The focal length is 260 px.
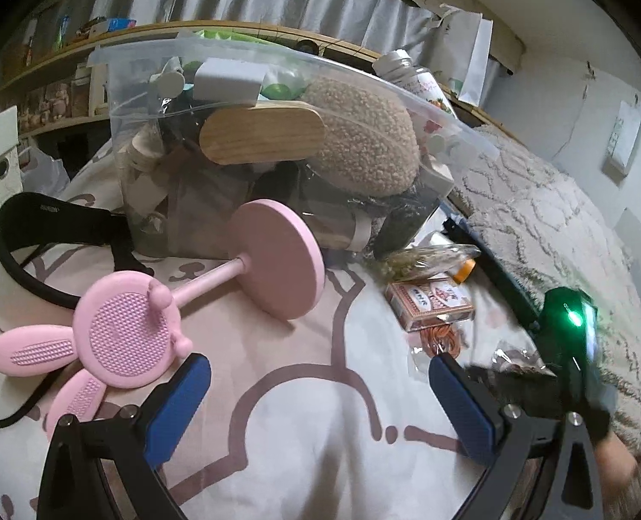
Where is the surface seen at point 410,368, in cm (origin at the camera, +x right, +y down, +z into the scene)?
(7.9, 9.3, 20.5)

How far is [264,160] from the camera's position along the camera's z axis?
0.18 metres

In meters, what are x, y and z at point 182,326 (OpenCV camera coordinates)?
(-0.104, 0.049, 0.173)

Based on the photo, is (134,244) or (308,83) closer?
(308,83)

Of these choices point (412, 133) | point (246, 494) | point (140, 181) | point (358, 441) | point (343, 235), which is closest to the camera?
point (246, 494)

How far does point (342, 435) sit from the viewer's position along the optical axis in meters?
0.14

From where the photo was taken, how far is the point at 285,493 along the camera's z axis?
104 mm

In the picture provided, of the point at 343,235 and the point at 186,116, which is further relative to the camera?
the point at 343,235

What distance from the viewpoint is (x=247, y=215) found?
18.6 cm

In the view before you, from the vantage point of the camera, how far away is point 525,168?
20.53 inches

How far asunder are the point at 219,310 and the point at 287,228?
0.09m

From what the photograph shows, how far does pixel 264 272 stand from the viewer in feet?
0.65

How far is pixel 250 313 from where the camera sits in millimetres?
207

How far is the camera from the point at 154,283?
0.403 ft

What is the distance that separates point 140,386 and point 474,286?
410 millimetres

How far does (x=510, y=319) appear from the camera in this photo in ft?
0.92

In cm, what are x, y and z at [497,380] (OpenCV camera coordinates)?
(16.5, 10.8, 18.3)

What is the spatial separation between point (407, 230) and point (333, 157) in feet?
0.43

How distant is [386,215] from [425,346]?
0.14 m

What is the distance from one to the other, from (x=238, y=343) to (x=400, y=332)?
151 mm

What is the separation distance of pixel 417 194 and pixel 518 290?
0.20 m

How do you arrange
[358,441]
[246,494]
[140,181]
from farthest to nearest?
[140,181] → [358,441] → [246,494]

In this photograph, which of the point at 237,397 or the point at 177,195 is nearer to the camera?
the point at 237,397
